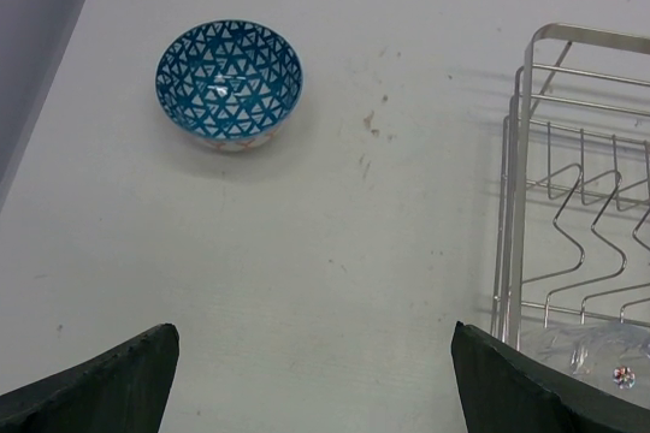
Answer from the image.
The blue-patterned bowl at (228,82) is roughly 108 mm across.
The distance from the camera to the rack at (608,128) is 442 mm.
